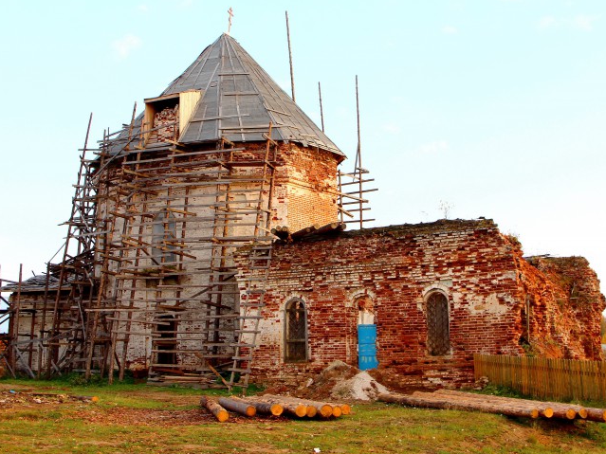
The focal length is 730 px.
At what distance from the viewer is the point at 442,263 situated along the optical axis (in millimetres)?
18030

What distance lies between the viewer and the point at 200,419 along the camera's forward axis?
13.3 m

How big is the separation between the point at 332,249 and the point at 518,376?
613cm

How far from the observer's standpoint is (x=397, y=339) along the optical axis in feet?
60.2

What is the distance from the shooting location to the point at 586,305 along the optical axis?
23882mm

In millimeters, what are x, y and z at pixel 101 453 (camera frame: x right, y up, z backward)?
(-2671, -2998, -9737)

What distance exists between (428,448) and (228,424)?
363 cm

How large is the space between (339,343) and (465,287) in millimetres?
3701

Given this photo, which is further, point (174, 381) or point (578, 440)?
point (174, 381)

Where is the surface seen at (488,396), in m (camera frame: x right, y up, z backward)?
(3.82, -3.49, -14.90)

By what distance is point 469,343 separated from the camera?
17457 mm

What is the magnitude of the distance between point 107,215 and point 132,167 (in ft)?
5.90

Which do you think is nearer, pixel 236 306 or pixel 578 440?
pixel 578 440

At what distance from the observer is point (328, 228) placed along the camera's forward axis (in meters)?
19.4

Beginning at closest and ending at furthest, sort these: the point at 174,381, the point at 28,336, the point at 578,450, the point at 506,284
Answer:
the point at 578,450
the point at 506,284
the point at 174,381
the point at 28,336

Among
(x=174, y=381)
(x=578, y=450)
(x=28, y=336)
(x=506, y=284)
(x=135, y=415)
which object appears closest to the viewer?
(x=578, y=450)

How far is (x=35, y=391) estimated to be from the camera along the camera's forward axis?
1784 centimetres

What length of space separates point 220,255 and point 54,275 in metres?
8.60

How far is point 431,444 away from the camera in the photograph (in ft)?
35.8

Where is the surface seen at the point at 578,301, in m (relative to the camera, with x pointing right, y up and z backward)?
(9.13, -2.49, -23.92)

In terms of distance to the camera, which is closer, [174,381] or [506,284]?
[506,284]

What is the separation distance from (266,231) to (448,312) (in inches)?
261

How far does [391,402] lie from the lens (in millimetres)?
15654
